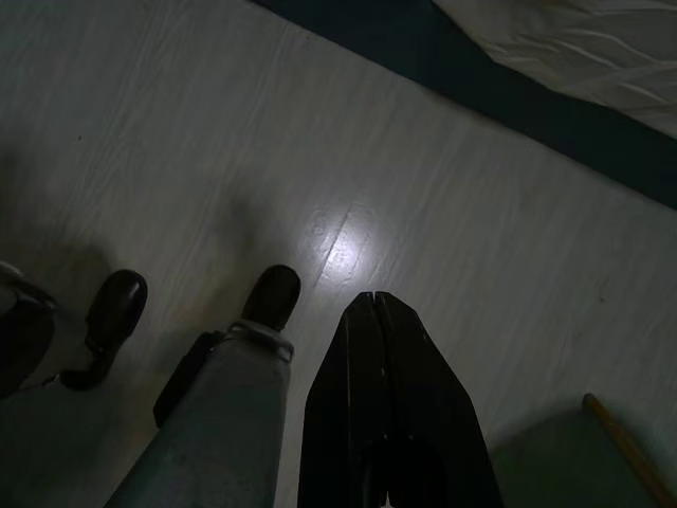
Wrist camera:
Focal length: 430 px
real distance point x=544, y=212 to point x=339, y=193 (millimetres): 350
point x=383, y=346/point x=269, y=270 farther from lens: point x=269, y=270
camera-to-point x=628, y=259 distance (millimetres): 741
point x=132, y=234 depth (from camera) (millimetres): 661
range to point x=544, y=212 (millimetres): 723
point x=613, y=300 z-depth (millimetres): 738
